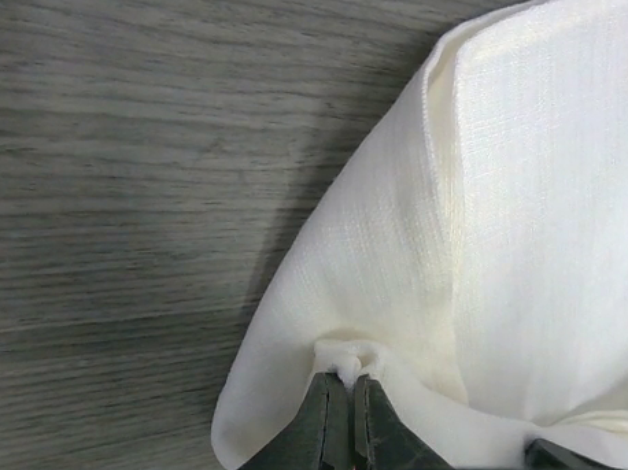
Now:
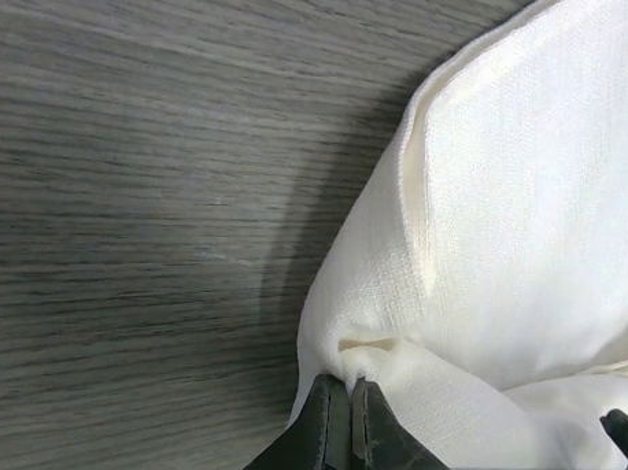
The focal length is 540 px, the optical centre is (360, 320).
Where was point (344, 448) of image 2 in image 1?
on the gripper
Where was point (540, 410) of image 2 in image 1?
out of view
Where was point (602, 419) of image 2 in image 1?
out of view
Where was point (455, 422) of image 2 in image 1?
out of view
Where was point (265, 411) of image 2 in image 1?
out of view
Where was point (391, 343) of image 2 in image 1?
out of view
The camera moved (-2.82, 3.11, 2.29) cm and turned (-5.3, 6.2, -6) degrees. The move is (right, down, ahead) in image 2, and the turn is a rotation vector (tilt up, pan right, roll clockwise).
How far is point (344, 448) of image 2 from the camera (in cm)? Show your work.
Match in image 1: it moves with the camera, so can't triangulate
Estimated depth ≈ 9.2 cm
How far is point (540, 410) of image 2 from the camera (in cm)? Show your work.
Match in image 1: out of view, so can't triangulate
Estimated depth ≈ 21.4 cm
